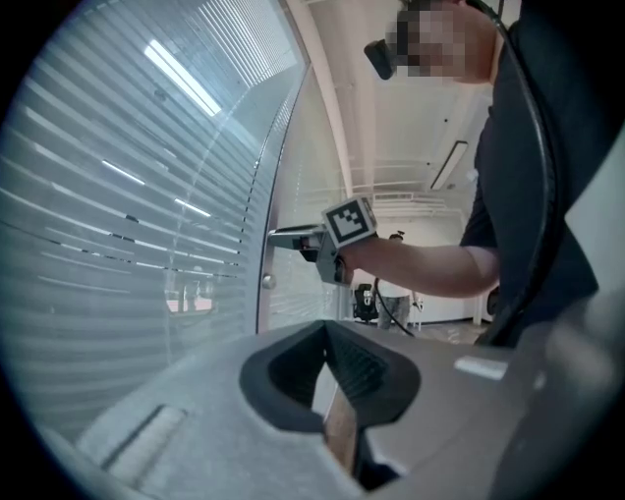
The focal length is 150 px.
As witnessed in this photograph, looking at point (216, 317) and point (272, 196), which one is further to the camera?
point (272, 196)

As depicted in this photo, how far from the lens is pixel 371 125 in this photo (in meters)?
1.877

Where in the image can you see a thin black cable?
(381, 301)

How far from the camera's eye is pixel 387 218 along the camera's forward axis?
3.477 metres

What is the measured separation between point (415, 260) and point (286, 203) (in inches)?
14.21

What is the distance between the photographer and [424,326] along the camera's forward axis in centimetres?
273.1

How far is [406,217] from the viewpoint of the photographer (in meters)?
3.342

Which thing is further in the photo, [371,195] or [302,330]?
[371,195]

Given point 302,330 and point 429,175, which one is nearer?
point 302,330

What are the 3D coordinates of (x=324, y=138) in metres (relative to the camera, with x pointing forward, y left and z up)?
(0.912, -0.085, 0.805)

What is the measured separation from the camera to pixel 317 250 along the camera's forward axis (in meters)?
0.262

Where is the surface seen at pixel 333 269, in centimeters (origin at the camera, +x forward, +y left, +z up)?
(27.2, -3.9, -3.7)

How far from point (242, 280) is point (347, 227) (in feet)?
0.702

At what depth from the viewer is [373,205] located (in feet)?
10.527

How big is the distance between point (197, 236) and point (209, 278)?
2.66 inches

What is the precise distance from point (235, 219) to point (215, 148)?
0.426 feet

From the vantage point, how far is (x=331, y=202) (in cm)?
107.7

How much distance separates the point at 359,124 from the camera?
1.905m
